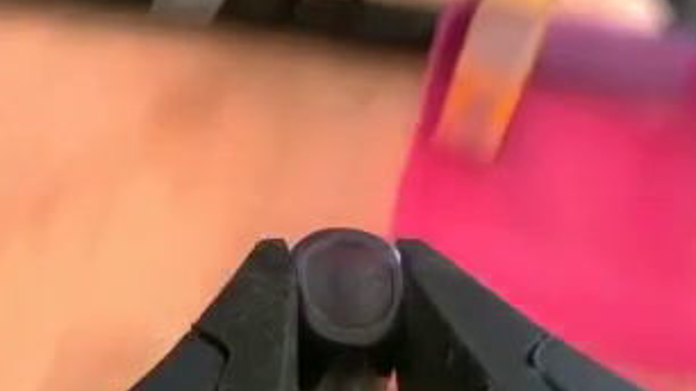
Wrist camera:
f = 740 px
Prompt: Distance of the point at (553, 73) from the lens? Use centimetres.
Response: 56.2 centimetres.

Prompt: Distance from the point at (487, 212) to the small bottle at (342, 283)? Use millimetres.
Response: Somewhere around 376 millimetres.

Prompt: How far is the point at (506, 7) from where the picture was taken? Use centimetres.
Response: It's about 42.1 centimetres away.

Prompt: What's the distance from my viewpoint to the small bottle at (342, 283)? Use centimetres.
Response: Approximately 9.5 centimetres.

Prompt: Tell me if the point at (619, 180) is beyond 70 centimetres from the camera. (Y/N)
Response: N

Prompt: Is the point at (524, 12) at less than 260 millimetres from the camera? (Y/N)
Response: N

